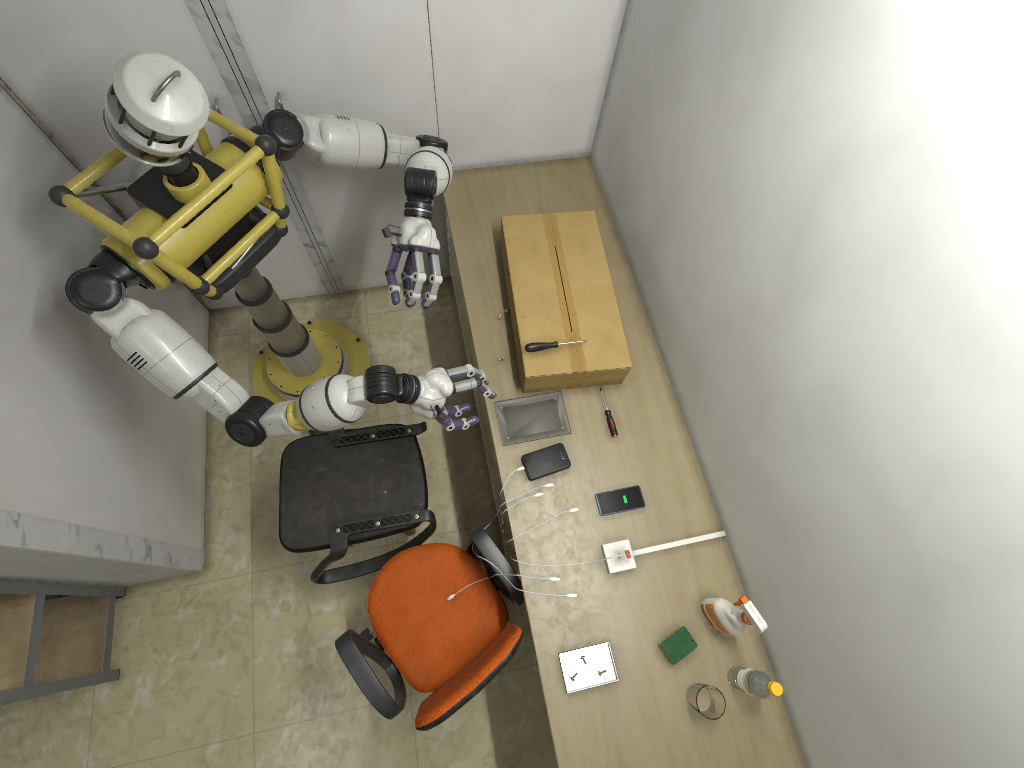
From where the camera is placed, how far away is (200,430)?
239.8 cm

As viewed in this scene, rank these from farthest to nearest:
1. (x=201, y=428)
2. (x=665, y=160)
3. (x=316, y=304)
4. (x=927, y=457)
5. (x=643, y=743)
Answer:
(x=316, y=304) > (x=201, y=428) > (x=665, y=160) > (x=643, y=743) > (x=927, y=457)

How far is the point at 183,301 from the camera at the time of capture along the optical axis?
2.44 metres

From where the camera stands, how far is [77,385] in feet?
5.38

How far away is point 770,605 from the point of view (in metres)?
1.45

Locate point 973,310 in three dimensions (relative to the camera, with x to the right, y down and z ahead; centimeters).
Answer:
(69.7, -11.1, 77.7)

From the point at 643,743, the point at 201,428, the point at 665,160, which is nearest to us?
the point at 643,743

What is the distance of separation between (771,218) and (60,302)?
2.08m

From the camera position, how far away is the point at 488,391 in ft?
5.03

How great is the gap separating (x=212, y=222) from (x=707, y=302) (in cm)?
144.2

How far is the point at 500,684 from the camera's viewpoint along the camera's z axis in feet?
6.93

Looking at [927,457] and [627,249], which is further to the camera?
[627,249]

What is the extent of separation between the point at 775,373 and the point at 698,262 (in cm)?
43.7

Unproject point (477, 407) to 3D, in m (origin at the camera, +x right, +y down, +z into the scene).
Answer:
(-0.169, 0.115, 2.513)

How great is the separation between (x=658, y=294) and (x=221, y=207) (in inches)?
55.38

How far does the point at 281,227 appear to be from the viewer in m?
1.67

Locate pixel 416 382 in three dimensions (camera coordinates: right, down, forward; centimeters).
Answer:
(-26.2, -0.4, 141.0)

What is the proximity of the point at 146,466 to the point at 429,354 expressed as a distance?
129.4 centimetres

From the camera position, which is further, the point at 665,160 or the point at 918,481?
the point at 665,160

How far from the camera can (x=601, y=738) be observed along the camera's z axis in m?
1.41

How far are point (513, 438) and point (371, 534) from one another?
2.048ft

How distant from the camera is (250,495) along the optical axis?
2.35m

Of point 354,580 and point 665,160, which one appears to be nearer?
point 665,160
